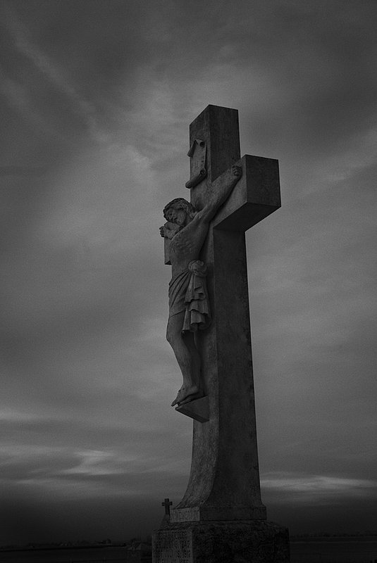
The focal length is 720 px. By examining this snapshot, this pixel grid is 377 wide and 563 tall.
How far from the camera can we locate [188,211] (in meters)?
8.73

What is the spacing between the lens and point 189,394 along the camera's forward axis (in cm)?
770

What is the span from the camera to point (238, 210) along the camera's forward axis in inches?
310

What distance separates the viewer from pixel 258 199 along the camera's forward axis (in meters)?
7.71

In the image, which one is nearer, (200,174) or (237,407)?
(237,407)

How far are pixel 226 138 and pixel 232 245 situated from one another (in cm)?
156

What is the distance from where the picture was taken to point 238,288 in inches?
317

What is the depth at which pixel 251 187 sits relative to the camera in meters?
7.75

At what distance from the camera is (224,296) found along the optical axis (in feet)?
26.1

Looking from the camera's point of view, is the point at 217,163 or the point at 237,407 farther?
the point at 217,163

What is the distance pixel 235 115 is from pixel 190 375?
137 inches

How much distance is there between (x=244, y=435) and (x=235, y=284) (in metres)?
1.69

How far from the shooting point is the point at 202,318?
7832mm

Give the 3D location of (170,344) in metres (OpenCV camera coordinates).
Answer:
(-0.20, 0.72, 8.20)

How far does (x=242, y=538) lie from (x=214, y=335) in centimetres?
209

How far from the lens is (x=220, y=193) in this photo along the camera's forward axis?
8.14m

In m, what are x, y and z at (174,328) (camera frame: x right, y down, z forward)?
(-0.16, 0.53, 8.12)

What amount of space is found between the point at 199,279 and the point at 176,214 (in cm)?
112

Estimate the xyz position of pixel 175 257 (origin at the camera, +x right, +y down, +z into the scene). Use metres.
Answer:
(-0.16, -0.29, 8.54)

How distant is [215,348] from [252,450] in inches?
44.3
